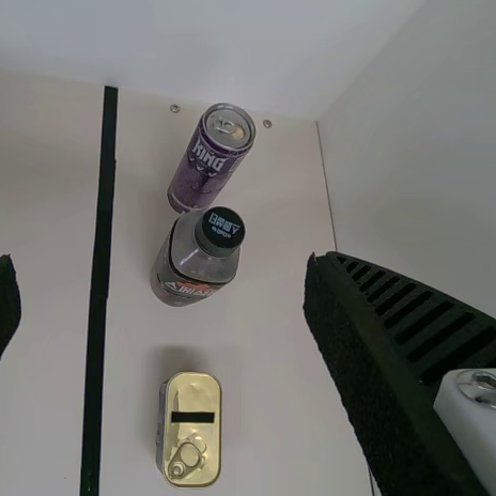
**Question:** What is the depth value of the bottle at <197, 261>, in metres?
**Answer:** Approximately 0.366 metres.

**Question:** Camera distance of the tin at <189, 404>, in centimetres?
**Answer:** Looks like 40.4 centimetres.

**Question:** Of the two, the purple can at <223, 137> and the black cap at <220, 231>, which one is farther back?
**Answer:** My answer is the purple can.

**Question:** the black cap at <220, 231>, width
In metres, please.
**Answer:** Roughly 0.041 metres.

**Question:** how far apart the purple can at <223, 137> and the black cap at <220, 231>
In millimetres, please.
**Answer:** I'd say 106 millimetres.

